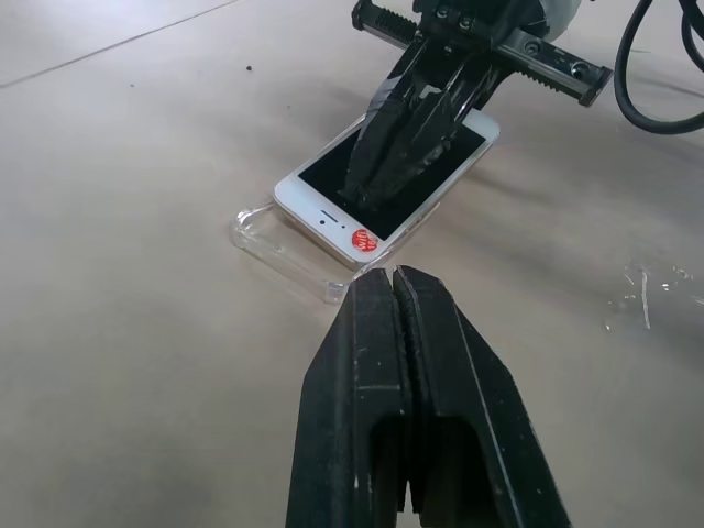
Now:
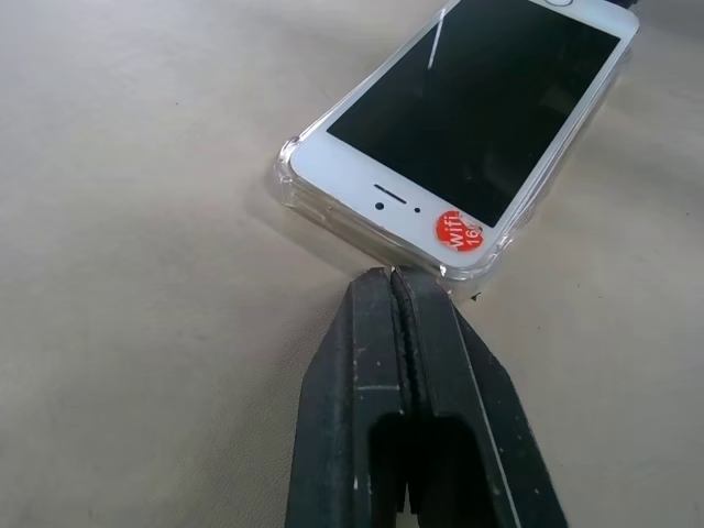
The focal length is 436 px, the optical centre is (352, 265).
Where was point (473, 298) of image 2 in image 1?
hidden
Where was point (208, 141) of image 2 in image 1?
[191, 218]
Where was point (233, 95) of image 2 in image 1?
[209, 186]
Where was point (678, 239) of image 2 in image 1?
[491, 282]
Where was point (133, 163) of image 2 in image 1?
[141, 232]
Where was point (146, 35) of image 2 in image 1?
[149, 143]
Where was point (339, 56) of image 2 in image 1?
[282, 160]
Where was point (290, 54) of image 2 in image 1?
[249, 158]
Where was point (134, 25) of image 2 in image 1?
[141, 135]
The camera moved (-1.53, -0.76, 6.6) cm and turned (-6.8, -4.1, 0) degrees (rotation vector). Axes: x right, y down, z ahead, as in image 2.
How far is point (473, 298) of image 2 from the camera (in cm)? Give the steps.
Match in image 1: hidden, so can't triangulate
Depth by eye: about 10.7 cm
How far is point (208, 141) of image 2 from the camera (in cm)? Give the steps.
Match in image 1: (191, 218)
Lens distortion: small
Corrected for the turn = (191, 218) rotated by (6.8, 4.1, 0) degrees = (223, 166)
Disparity in y = 166 - 141 = 25 px
Pixels from centre = 166 - 265 = -99 px
Depth = (focal length * move down - pixels from centre * move ahead) / disparity = (436 * (-0.76) - (-99) * 6.6) / 25 = (-331.36 - (-653.4)) / 25 = 322.04 / 25 = 12.9 cm
